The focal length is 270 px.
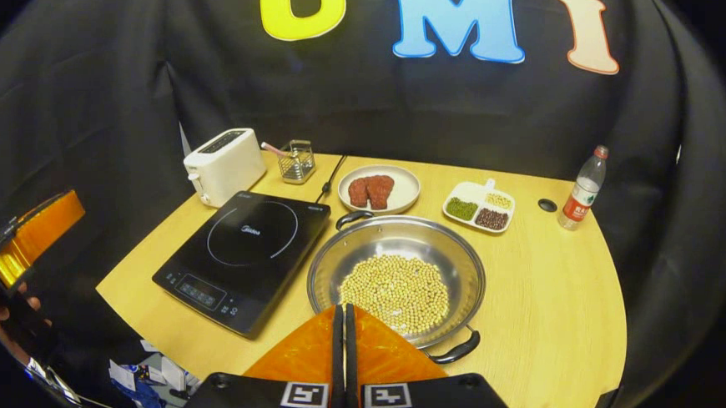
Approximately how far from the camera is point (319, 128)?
836 mm

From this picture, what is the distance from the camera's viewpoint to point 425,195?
2.175 ft

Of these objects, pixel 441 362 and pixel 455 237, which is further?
pixel 455 237

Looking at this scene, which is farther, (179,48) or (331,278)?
(179,48)

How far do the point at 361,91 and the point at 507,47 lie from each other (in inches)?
17.53

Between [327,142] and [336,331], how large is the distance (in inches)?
32.00

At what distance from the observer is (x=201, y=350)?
1.044 feet

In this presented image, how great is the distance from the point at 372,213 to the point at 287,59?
0.599m

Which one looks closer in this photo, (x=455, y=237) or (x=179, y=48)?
(x=455, y=237)

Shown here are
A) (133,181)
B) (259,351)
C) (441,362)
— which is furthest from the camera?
(133,181)

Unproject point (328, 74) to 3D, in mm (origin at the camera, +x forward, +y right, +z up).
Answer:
(705, -98, 434)

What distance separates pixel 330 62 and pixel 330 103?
0.144m

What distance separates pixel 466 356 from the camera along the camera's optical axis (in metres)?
0.316

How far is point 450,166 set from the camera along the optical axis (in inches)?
30.65

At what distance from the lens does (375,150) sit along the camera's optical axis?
2.722 feet

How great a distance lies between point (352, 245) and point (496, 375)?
34.9 centimetres

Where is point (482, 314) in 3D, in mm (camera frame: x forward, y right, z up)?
(375, 198, -204)

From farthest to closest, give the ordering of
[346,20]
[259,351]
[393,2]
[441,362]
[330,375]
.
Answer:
[346,20] → [393,2] → [259,351] → [441,362] → [330,375]

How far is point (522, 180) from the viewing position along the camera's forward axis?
68.5 centimetres

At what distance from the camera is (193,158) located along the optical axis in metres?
0.589

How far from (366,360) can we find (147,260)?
0.669 m

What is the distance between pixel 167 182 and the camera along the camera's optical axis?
3.133 feet

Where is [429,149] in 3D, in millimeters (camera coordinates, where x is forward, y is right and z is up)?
(776, 201, 184)
